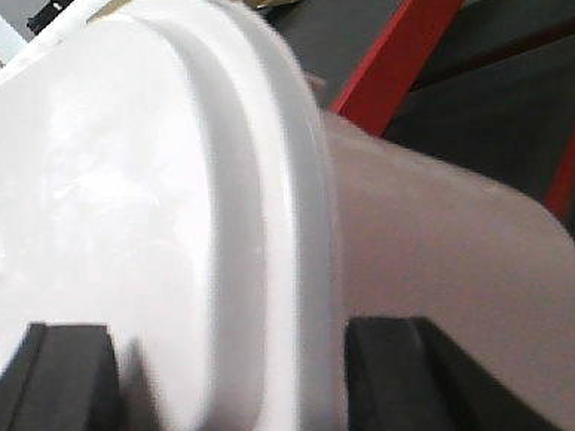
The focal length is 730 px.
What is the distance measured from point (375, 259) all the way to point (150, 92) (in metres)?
0.051

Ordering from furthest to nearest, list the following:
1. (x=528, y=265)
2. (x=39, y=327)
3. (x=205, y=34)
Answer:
1. (x=528, y=265)
2. (x=205, y=34)
3. (x=39, y=327)

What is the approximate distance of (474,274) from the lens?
16.1 centimetres

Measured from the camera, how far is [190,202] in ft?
0.390

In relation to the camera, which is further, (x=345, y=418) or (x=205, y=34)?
(x=205, y=34)

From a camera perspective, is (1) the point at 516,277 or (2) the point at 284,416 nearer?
(2) the point at 284,416

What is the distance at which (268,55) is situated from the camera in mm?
130

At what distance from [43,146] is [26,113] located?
1.3cm

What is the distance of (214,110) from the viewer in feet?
0.404

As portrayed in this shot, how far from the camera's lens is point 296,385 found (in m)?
0.104

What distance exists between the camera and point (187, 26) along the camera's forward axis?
0.142m

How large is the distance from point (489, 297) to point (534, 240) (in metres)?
0.031

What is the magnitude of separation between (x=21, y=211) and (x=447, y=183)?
9.9 cm

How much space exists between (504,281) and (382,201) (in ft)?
0.147

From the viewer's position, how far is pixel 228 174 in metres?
0.116

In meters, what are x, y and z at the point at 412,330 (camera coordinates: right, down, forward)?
(0.017, 0.016, 0.104)

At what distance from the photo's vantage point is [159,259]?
0.399 feet

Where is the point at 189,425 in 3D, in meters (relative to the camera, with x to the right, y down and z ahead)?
(-0.014, 0.031, 0.108)

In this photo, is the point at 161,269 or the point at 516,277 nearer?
the point at 161,269

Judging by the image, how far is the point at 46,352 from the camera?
0.310 feet

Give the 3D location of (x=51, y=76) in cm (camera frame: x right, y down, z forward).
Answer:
(-5.5, -3.3, 16.7)

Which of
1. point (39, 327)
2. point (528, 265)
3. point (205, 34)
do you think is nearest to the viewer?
point (39, 327)
